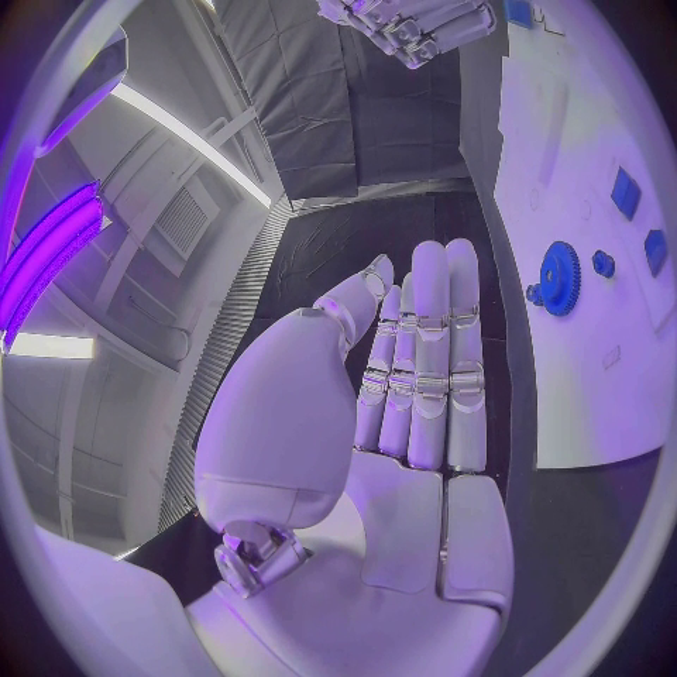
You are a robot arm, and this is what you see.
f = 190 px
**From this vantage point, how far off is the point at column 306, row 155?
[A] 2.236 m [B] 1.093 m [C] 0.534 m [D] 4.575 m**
B

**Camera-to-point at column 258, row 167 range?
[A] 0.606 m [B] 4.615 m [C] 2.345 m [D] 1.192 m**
C

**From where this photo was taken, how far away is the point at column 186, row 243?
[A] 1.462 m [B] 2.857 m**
A

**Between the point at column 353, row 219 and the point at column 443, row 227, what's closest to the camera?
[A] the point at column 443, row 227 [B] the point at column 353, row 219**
A

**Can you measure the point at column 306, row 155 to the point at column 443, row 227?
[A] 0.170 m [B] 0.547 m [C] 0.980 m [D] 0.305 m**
C

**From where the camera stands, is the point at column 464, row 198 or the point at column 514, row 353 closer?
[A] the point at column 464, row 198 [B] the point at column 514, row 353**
B

